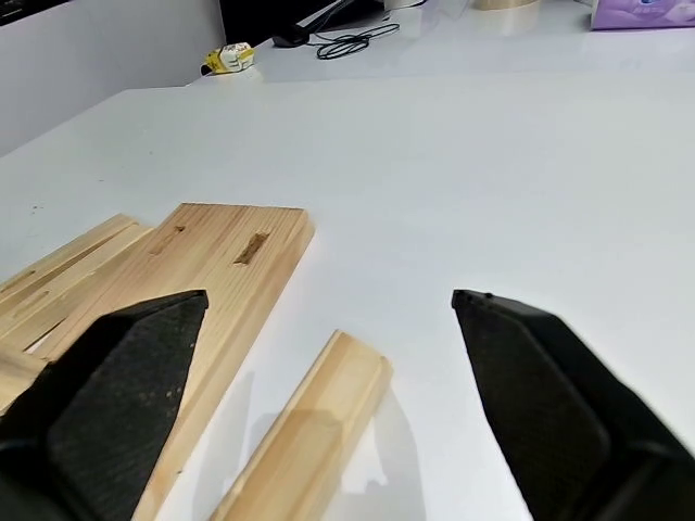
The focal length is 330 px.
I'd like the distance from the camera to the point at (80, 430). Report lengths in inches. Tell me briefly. I'd estimate 2.1 inches.
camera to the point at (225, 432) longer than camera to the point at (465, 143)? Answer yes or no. no
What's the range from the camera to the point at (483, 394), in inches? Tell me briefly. Roughly 3.3 inches.
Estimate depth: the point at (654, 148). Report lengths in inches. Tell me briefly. That's 10.1 inches.
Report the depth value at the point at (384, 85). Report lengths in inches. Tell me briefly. About 18.6 inches from the camera.
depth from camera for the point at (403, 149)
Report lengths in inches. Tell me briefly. Roughly 13.4 inches.
